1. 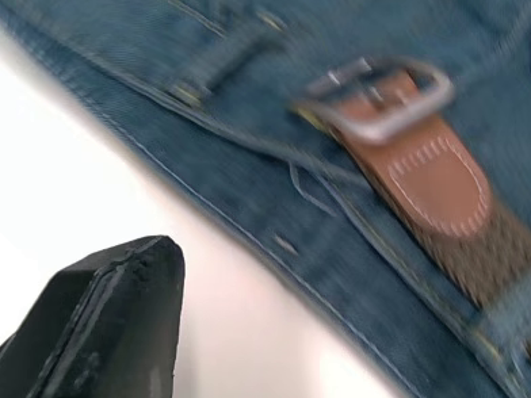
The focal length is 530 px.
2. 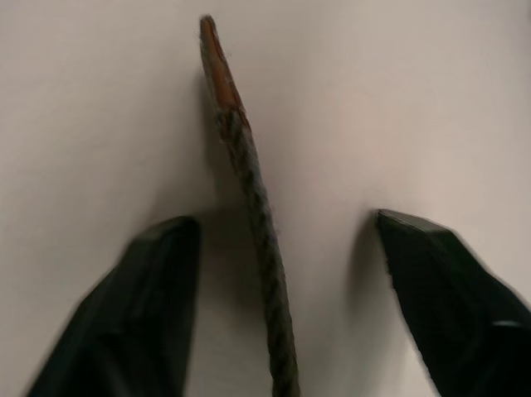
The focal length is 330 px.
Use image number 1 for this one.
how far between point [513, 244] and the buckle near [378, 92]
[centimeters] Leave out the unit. 5.1
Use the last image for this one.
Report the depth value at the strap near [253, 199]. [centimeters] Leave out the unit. 7.2
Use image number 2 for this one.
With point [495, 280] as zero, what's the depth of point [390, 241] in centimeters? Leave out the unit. 2.5
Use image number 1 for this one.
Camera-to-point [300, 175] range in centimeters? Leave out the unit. 13.8
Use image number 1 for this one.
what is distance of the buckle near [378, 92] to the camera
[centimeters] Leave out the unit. 13.6
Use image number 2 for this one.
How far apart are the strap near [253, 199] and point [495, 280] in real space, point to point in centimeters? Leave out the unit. 5.1
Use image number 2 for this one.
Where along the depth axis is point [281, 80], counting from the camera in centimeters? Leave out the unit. 10.6
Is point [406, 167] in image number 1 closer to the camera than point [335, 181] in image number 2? No.
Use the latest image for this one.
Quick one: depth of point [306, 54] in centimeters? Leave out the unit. 10.9
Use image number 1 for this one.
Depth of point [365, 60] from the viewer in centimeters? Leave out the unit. 14.9
